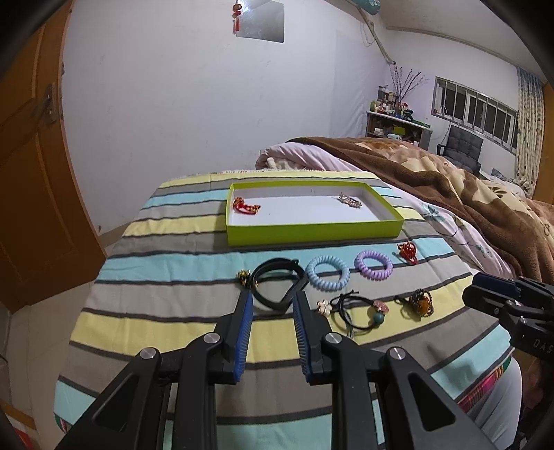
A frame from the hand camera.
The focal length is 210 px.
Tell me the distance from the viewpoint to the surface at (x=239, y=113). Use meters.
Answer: 1.234
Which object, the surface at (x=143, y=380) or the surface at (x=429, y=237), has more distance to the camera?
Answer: surface at (x=429, y=237)
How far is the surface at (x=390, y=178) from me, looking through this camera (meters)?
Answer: 0.678
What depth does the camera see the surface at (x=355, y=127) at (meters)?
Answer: 2.025
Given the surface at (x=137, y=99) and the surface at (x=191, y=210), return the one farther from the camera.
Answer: surface at (x=137, y=99)
